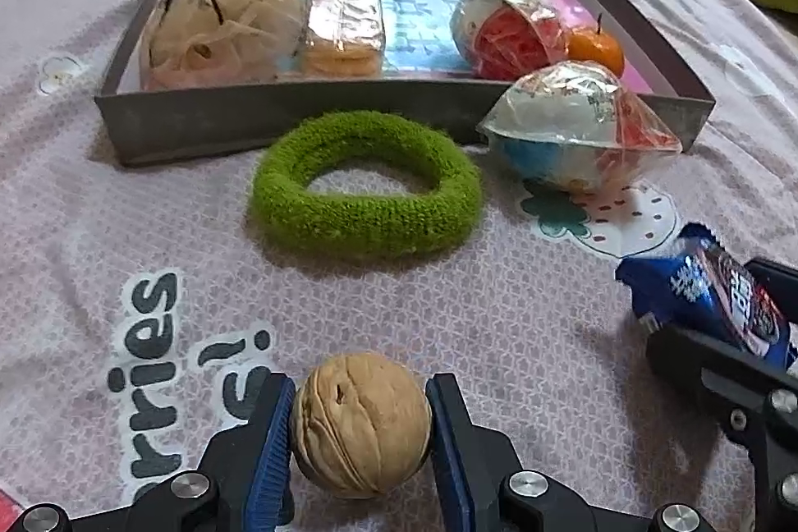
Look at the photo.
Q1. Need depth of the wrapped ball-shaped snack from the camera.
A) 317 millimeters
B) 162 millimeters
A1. B

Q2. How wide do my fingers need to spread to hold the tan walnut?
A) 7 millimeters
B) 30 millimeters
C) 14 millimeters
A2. B

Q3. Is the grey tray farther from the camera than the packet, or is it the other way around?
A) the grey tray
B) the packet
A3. A

